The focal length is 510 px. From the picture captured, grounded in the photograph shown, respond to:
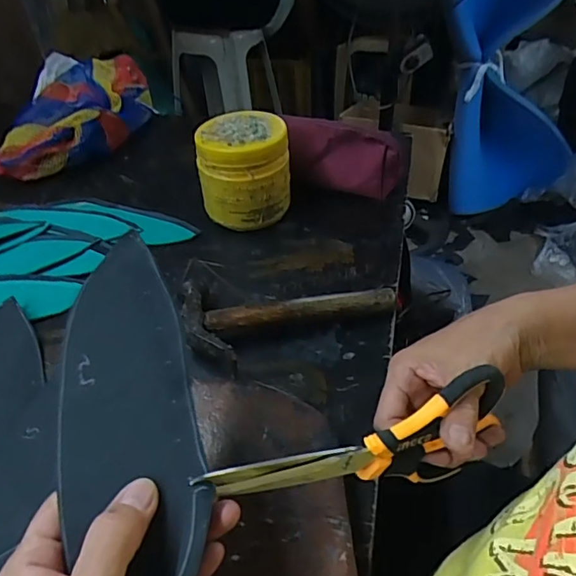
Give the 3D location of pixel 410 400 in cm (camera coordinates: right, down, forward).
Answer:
(8.0, 7.3, 33.0)

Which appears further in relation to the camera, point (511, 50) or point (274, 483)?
point (511, 50)

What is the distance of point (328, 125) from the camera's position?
57.3 centimetres

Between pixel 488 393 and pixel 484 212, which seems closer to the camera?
pixel 488 393

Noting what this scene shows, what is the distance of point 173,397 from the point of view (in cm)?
26.3

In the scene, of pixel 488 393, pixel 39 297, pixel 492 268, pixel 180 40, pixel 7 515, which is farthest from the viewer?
pixel 180 40

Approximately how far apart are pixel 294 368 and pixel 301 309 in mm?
51

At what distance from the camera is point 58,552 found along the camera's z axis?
219 millimetres

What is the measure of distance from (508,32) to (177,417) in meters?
1.489

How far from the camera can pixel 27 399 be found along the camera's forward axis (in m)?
0.407

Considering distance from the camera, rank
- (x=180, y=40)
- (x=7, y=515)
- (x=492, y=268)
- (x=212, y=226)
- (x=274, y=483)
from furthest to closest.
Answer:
(x=180, y=40) > (x=492, y=268) > (x=212, y=226) > (x=7, y=515) > (x=274, y=483)

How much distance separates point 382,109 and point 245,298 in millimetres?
1106

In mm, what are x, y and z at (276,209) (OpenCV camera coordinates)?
(-12, -84, 549)

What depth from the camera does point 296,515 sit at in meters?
0.317

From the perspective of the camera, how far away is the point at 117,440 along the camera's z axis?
0.812 feet

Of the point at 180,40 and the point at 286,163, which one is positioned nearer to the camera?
the point at 286,163

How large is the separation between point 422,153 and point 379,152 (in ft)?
3.402

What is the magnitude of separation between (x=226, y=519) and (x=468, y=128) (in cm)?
152.2

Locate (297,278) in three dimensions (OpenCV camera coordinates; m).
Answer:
(0.009, -0.009, 0.502)

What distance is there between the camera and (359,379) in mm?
410

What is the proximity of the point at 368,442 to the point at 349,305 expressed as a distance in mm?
175

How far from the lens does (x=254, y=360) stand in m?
0.429

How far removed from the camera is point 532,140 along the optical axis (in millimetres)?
1601
